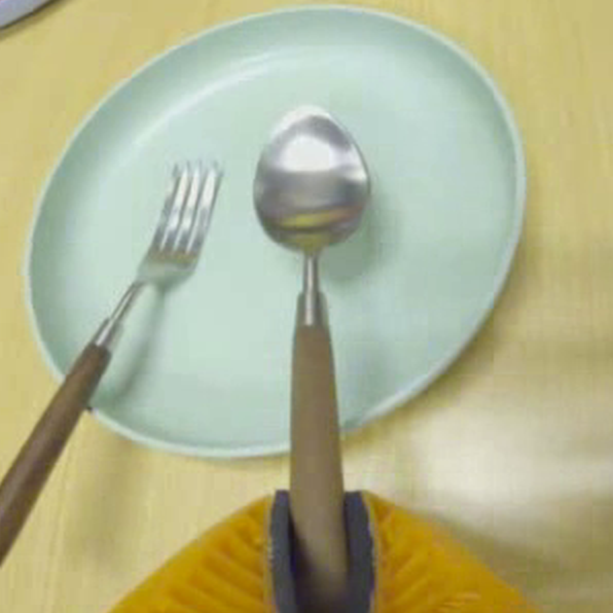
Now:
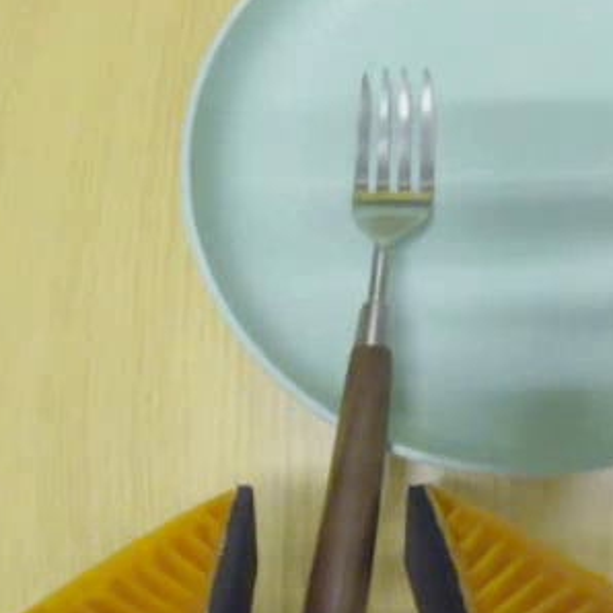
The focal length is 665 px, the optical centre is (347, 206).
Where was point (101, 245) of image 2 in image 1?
[5, 273]
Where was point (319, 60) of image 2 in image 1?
[153, 154]
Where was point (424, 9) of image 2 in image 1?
[232, 115]
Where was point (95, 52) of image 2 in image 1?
[33, 136]
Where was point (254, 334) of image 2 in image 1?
[50, 333]
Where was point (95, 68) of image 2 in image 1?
[30, 148]
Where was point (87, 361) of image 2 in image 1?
out of view
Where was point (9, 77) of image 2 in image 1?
out of view
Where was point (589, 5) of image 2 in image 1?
[353, 110]
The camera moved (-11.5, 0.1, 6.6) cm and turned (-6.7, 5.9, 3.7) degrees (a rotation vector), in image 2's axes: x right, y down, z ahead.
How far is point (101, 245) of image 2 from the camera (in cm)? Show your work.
Match in image 1: (5, 273)
Lens distortion: too large to triangulate
Depth ≈ 21.8 cm
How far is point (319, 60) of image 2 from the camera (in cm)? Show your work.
Match in image 1: (153, 154)
Lens distortion: too large to triangulate
Depth ≈ 22.0 cm
